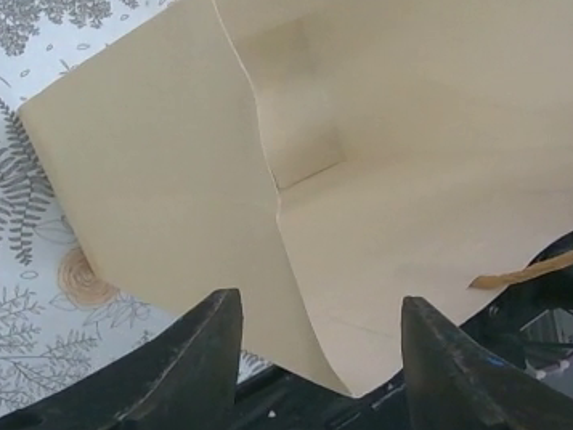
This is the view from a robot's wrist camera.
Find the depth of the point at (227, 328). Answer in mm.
127 millimetres
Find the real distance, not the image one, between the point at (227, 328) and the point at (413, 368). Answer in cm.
3.8 centimetres
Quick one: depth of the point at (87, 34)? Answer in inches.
15.5 inches
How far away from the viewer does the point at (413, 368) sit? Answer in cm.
12.1 centimetres
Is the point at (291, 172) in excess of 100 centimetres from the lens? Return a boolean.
false
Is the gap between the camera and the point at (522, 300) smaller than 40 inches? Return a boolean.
true
